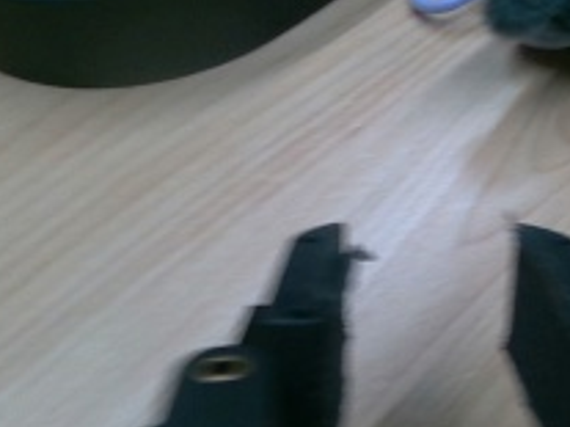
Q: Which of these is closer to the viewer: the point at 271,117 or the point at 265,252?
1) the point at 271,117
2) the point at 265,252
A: 2)
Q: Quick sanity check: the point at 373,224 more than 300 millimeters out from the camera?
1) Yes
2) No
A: 2)
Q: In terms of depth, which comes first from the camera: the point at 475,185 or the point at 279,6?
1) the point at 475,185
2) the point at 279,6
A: 1)
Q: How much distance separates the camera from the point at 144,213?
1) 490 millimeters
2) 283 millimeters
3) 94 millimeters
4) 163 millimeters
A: 4)
